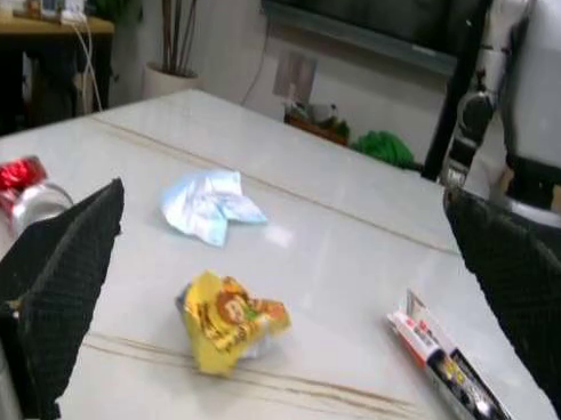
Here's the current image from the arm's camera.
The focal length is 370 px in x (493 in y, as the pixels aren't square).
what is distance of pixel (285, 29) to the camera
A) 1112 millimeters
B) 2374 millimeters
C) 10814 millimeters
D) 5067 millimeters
B
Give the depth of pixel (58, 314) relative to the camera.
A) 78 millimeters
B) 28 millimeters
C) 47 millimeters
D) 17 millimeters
A
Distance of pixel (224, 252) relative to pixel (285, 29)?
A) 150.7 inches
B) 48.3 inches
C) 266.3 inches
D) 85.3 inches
D
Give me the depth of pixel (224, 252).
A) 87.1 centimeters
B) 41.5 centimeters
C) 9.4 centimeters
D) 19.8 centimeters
B
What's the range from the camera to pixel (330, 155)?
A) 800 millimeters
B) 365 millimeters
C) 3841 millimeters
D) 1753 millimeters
A
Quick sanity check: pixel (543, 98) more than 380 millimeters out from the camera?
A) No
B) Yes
B
